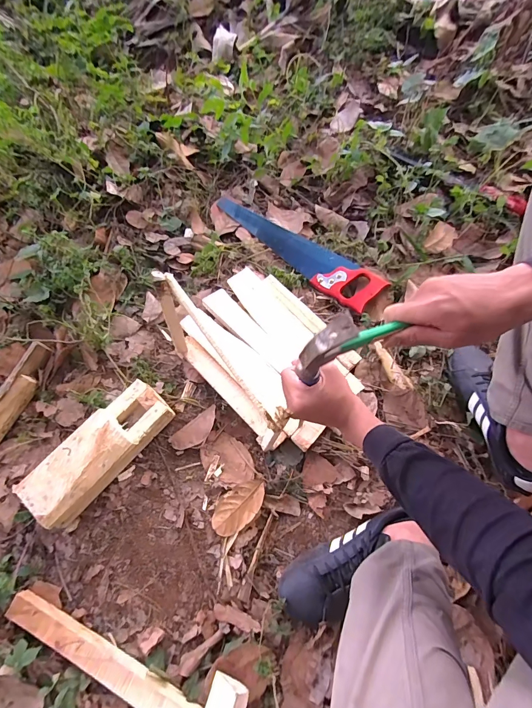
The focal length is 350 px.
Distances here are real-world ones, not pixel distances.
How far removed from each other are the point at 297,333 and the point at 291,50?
1145 mm

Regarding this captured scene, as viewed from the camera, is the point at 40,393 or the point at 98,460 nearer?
the point at 98,460

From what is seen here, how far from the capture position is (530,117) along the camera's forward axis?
872 mm

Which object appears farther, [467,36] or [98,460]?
[467,36]

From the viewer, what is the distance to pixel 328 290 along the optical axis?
75.5cm

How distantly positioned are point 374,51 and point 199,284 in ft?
3.401

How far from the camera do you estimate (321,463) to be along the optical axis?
2.073 feet

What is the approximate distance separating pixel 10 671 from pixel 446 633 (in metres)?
0.577

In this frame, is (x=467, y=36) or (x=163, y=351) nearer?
(x=163, y=351)

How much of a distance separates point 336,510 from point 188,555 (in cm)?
26.4

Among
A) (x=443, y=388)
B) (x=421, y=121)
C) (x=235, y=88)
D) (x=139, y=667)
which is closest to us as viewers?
(x=139, y=667)

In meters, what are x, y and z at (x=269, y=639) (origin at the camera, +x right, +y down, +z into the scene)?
(0.006, 0.436, 0.531)

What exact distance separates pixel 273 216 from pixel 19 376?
2.100ft

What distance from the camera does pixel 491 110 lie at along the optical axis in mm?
945

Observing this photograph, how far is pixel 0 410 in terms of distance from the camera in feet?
2.111

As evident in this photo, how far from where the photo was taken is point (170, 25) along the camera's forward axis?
1.366 m

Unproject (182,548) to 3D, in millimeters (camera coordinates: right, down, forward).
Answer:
(-143, 334, 598)

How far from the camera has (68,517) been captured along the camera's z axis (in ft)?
1.912

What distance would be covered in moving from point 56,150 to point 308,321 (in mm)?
737

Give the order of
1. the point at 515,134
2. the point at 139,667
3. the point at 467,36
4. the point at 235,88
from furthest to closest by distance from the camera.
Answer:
the point at 235,88, the point at 467,36, the point at 515,134, the point at 139,667

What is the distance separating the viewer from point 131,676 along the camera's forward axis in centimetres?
49.9

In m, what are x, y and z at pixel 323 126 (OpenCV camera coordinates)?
(0.171, -0.674, 1.034)

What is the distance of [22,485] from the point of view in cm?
57.4
